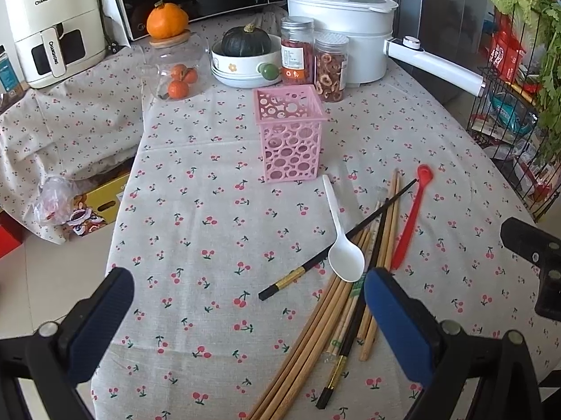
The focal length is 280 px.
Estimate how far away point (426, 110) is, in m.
0.43
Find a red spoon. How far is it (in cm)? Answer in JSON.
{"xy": [425, 174], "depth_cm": 32.5}
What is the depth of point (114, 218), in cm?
72.1
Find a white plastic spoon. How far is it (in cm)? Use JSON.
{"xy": [345, 259], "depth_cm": 25.8}
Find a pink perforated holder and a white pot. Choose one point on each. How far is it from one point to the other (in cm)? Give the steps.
Pink perforated holder: pixel (298, 110), depth ≈ 33.9 cm
White pot: pixel (358, 15), depth ≈ 37.0 cm
Offset across the image ≈ 23.1 cm
Depth offset = 37.0 − 33.9 = 3.1 cm
Distance = √(offset across the image² + depth offset²) = √(23.1² + 3.1²) = 23.3 cm
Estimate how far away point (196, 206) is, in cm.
33.9
